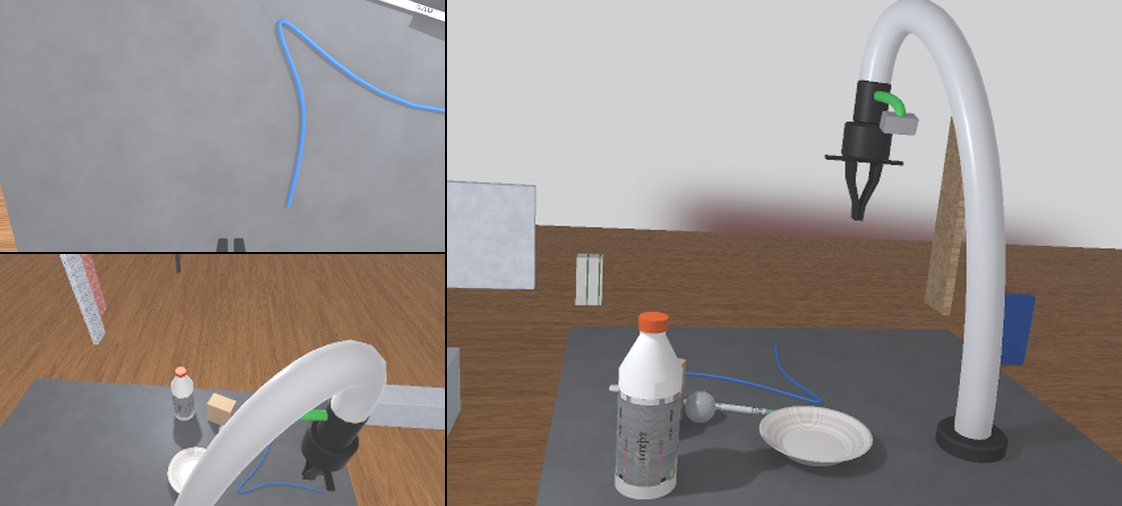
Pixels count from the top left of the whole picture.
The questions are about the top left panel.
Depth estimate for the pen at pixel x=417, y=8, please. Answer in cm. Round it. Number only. 36
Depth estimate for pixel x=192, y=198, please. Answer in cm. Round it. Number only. 43
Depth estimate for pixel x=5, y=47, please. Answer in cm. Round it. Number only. 38
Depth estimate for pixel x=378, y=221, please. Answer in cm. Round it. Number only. 44
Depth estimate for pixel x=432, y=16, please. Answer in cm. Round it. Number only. 36
